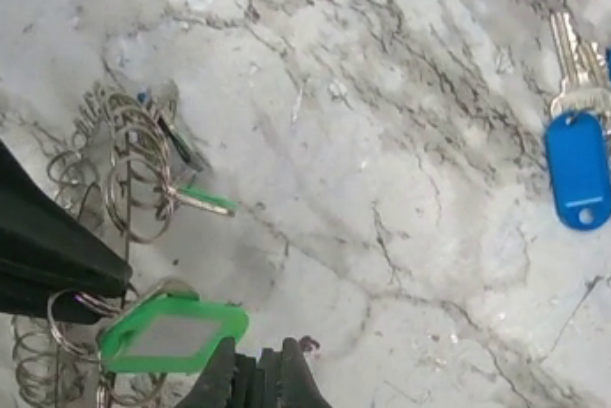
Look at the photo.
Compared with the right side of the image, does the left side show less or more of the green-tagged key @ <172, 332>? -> more
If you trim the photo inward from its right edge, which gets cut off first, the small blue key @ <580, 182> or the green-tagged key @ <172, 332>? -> the small blue key
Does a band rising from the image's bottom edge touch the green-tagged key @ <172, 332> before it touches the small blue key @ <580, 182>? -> yes
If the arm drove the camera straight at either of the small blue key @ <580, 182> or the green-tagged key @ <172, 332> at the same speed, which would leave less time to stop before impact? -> the green-tagged key
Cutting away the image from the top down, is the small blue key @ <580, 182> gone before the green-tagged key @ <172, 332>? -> yes
